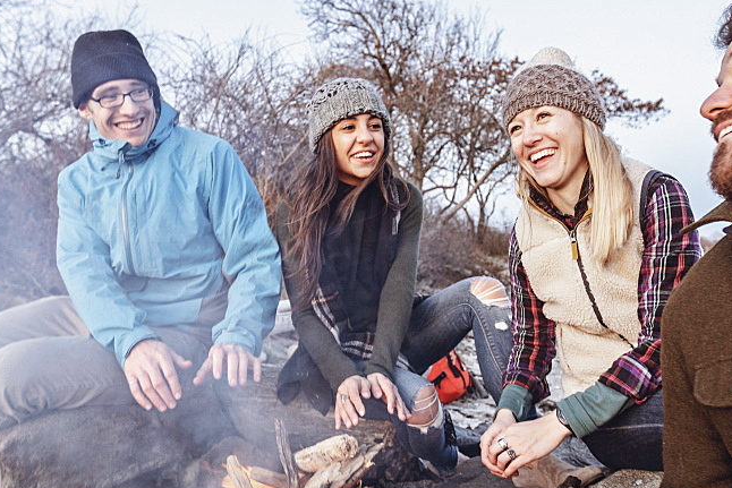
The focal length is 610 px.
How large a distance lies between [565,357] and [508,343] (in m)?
0.58

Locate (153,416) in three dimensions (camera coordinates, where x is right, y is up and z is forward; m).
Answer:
(-0.88, -0.71, 2.52)

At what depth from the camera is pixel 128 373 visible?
235cm

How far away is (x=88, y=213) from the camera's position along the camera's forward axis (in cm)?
271

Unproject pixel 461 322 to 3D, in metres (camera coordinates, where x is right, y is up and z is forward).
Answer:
(0.53, -0.43, 3.37)

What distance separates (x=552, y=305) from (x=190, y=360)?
156 cm

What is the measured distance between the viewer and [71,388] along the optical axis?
2.32 metres

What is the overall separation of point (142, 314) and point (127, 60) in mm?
1102

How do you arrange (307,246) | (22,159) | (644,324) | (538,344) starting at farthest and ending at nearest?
1. (22,159)
2. (307,246)
3. (538,344)
4. (644,324)

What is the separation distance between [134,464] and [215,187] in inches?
47.2

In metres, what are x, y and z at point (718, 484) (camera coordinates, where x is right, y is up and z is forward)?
(0.87, -0.59, 1.50)

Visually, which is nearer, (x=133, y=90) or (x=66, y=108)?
(x=133, y=90)

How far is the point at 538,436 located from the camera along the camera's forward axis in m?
2.01

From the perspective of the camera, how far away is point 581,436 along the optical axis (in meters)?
2.12

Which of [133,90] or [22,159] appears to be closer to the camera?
[133,90]

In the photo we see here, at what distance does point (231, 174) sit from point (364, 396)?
46.1 inches

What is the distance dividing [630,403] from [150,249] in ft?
6.60

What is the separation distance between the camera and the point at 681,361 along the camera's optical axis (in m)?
1.55

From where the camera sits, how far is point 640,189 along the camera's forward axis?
2287mm

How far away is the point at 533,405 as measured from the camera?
2.52 meters

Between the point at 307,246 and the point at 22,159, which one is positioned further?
the point at 22,159

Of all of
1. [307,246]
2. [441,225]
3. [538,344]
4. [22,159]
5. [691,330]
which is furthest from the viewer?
[441,225]

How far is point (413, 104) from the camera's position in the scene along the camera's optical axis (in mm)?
14007
